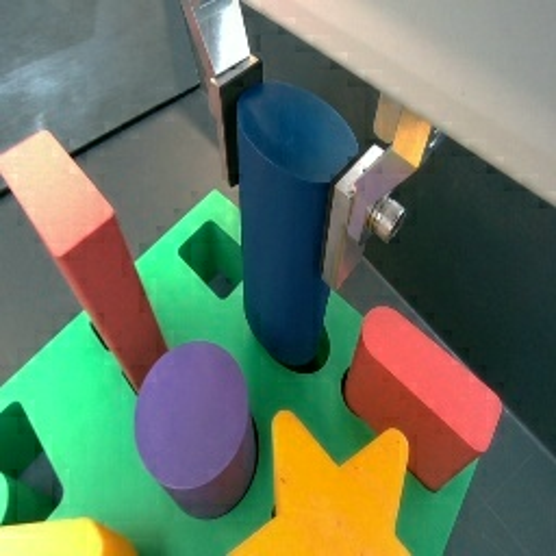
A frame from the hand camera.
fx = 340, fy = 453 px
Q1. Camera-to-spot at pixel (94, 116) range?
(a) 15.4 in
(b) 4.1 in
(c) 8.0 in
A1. (a)

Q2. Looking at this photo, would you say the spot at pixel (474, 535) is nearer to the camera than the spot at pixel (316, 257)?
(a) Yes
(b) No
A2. (b)

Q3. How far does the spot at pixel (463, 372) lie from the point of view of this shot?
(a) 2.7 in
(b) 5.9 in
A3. (b)

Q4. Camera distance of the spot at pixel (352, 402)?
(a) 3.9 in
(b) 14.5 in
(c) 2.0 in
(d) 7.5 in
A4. (d)

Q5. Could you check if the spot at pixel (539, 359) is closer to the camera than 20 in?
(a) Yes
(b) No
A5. (a)

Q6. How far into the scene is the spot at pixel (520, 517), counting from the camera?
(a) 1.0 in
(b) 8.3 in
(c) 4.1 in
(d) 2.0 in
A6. (b)

